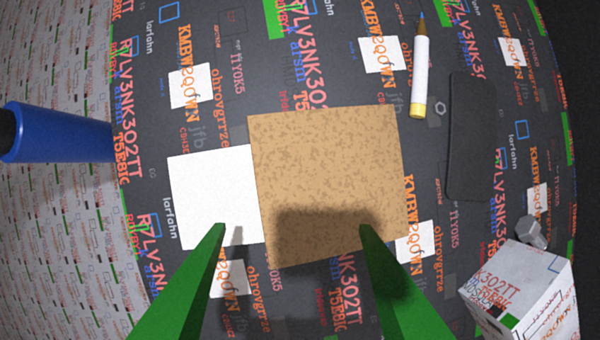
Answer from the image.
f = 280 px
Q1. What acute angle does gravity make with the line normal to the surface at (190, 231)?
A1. 0°.

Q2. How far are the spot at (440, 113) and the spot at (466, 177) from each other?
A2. 7.5 centimetres.

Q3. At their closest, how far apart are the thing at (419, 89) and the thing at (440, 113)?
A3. 1.3 centimetres.

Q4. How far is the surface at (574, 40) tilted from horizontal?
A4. 90°.

